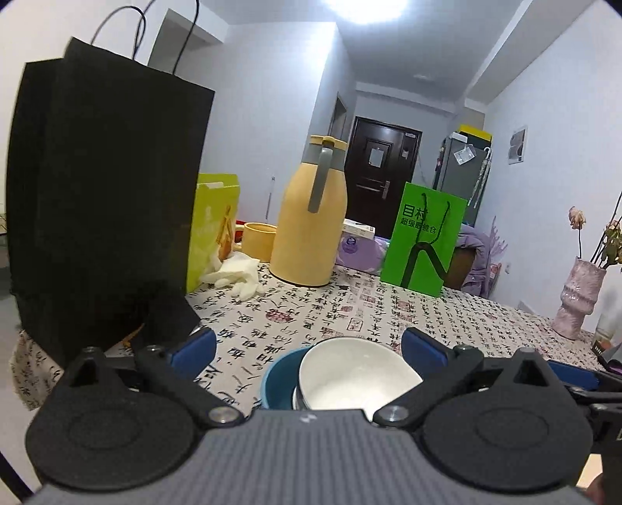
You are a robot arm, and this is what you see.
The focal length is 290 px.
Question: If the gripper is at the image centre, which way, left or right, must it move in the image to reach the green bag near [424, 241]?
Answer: Right.

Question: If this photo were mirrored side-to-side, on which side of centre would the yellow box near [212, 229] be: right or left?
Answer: Right.

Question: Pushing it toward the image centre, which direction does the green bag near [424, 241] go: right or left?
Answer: Left.

